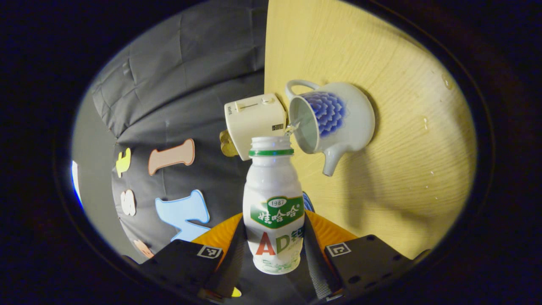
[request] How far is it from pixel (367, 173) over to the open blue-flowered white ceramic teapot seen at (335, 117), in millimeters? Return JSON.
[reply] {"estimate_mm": 114}
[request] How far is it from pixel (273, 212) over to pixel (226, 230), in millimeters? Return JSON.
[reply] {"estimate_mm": 47}
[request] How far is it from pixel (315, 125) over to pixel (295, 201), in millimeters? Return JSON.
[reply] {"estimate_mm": 81}
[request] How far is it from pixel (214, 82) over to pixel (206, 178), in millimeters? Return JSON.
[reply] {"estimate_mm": 472}
